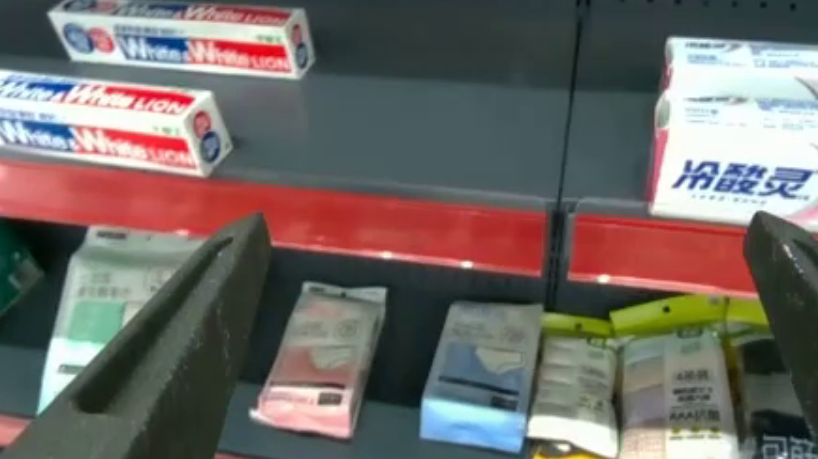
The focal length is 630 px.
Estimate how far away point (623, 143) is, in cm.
40.8
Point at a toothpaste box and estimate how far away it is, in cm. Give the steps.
Pixel: (185, 36)
Opposite edges: (56, 27), (311, 45)
Size in the image = √((311 - 56)² + (45 - 27)²) = 256 px
Actual size ≈ 21.2 cm
Depth = focal length × actual size / size in the image = 630 × 21.2 / 256 = 52.2 cm
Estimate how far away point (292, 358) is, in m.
0.77
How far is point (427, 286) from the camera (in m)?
0.87
